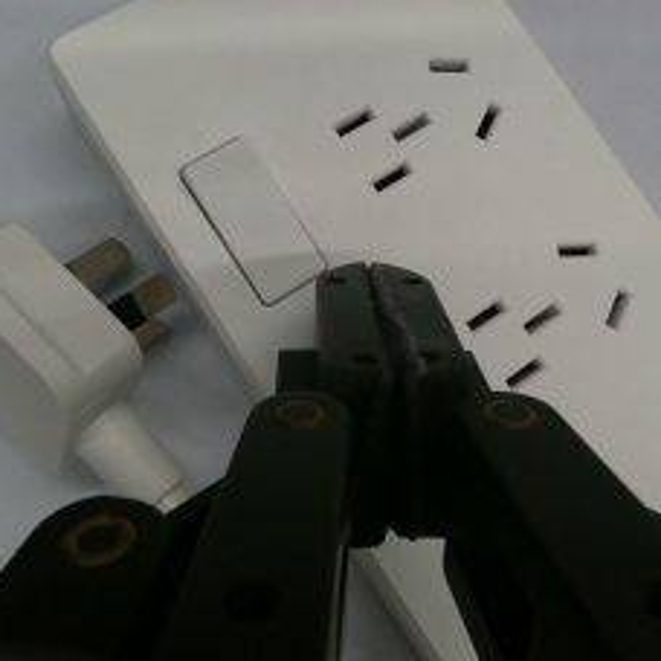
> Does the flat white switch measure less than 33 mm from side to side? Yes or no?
Yes
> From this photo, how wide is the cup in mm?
No cup in view, so I can't say.
